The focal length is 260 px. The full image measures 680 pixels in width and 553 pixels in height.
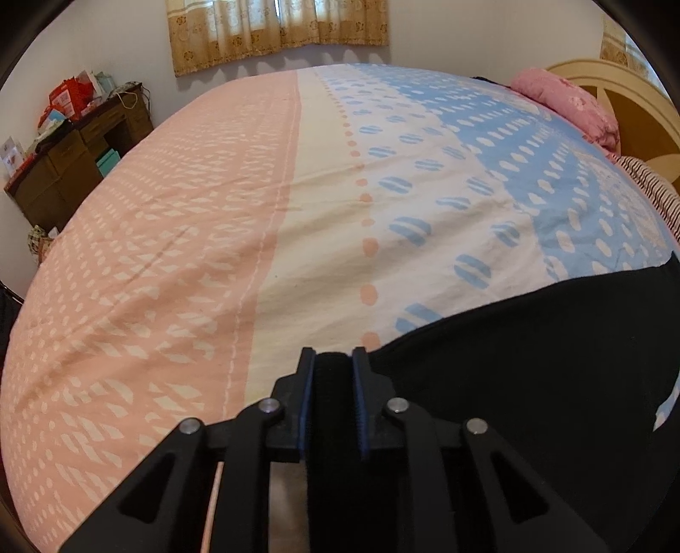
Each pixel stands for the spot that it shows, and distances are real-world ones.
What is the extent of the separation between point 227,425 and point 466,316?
128mm

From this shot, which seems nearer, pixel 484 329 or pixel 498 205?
pixel 484 329

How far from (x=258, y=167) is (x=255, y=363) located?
0.674 ft

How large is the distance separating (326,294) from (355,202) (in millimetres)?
89

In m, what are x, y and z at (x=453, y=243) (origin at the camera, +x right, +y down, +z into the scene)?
(0.088, -0.034, 0.172)

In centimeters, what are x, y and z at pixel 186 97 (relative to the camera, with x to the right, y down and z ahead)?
(-114.0, -151.7, 137.9)

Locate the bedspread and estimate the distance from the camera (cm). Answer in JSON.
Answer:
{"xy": [212, 264], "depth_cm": 16.3}

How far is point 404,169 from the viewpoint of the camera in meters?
0.230

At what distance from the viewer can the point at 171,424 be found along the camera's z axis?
102 mm

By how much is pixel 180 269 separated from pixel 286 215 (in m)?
0.089

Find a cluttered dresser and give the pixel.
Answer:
(72,149)

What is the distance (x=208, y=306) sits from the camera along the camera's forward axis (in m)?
0.145

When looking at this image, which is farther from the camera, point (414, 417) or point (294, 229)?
point (294, 229)

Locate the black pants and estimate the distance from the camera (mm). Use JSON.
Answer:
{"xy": [531, 383], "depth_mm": 105}

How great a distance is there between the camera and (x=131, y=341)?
0.417 ft

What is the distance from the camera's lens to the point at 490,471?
0.046 meters

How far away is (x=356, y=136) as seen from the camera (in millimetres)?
280

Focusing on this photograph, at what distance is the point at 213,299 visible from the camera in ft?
0.485

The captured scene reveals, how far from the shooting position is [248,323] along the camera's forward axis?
0.140m

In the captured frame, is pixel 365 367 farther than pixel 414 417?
Yes
